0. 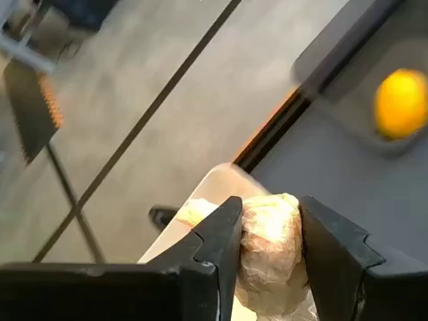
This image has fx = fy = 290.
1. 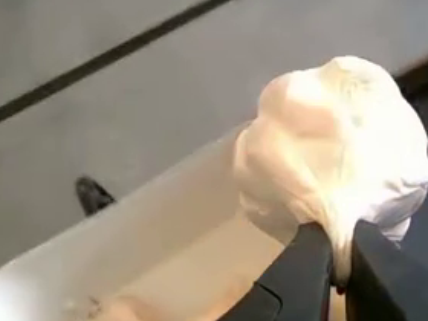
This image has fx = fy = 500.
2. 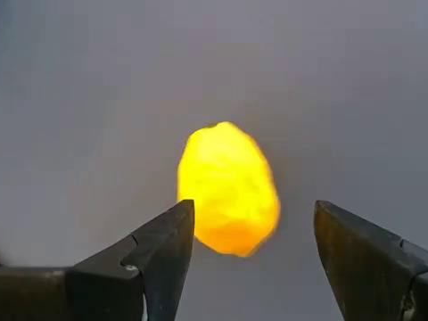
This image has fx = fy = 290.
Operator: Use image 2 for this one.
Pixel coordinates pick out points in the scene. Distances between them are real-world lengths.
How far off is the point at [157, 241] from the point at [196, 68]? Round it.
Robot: 12 cm
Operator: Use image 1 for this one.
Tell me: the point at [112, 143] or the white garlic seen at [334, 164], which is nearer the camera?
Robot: The white garlic seen at [334, 164]
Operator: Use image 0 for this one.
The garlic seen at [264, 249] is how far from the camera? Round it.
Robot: 9 cm
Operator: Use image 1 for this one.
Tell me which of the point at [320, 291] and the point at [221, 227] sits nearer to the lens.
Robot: The point at [320, 291]
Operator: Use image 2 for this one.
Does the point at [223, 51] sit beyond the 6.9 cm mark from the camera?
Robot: Yes
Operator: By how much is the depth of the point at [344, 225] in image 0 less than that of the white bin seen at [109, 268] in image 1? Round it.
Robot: 23 cm
